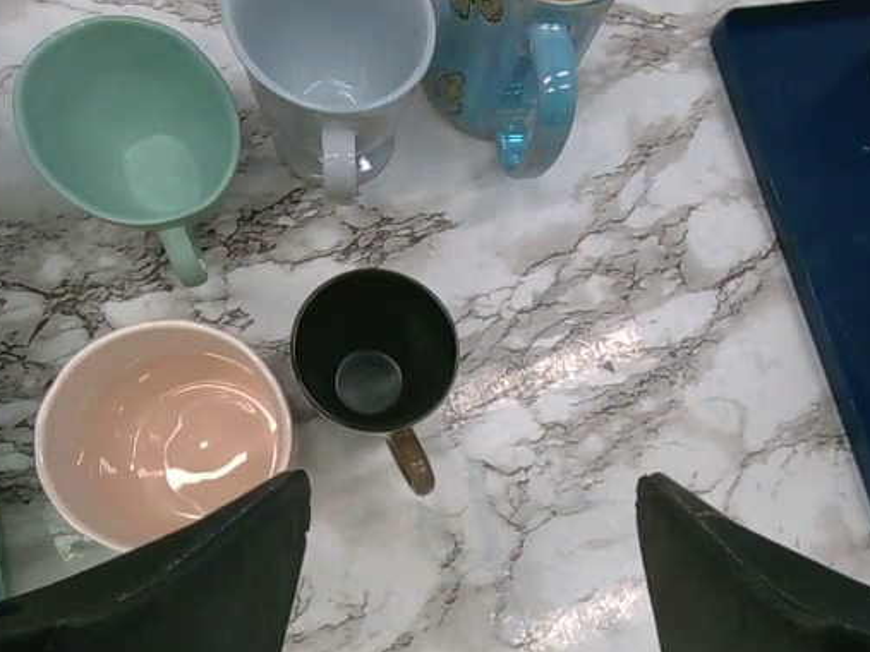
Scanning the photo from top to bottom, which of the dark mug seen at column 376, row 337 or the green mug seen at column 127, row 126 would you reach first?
The green mug.
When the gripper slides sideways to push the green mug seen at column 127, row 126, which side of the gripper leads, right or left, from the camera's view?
Left.
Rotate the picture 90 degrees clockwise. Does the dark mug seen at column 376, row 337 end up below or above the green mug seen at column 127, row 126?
Below.
